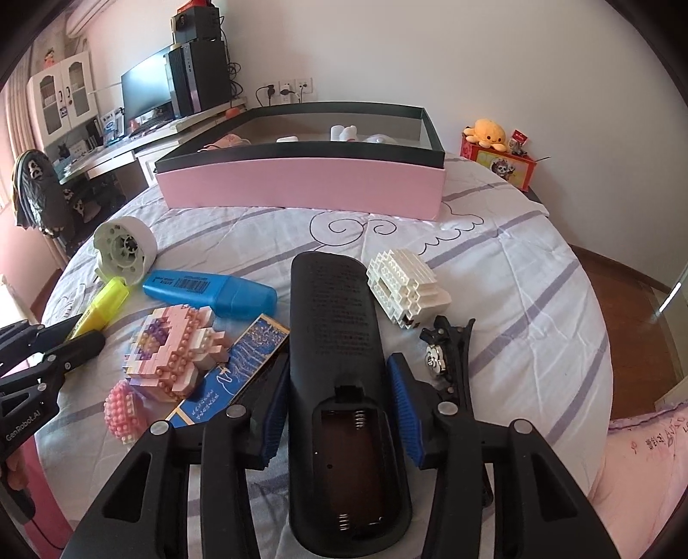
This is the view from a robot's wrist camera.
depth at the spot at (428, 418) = 3 inches.
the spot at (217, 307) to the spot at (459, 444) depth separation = 3 inches.
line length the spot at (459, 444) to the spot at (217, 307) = 5 inches.
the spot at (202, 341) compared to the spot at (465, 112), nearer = The spot at (202, 341).
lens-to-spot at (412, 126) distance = 13 inches.
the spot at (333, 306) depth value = 5 inches.
